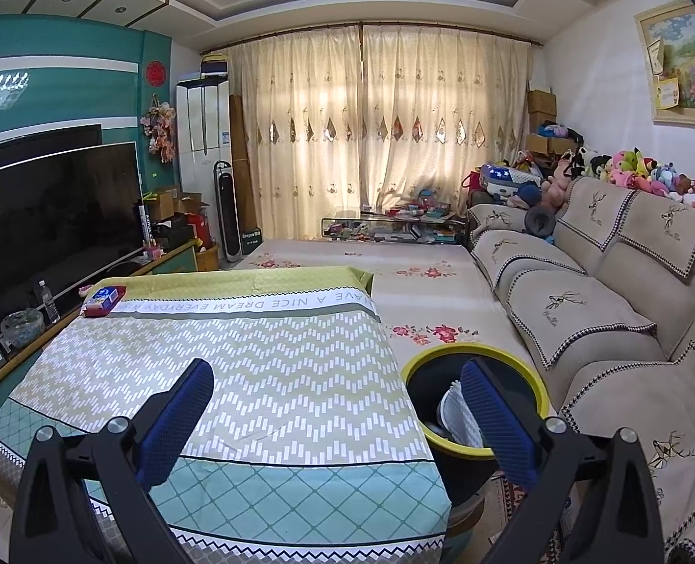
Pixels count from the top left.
I'd like the distance from the camera to the tablecloth at x=222, y=360. (Unit: feet) Tell me briefly.
Estimated at 1.3ft.
I'd like the distance from the camera to pixel x=346, y=136. (Unit: feet) Tell me briefly.
Estimated at 9.1ft.
I'd like the distance from the camera to pixel x=146, y=354. (Unit: feet) Tell me briefly.
Estimated at 1.3ft.
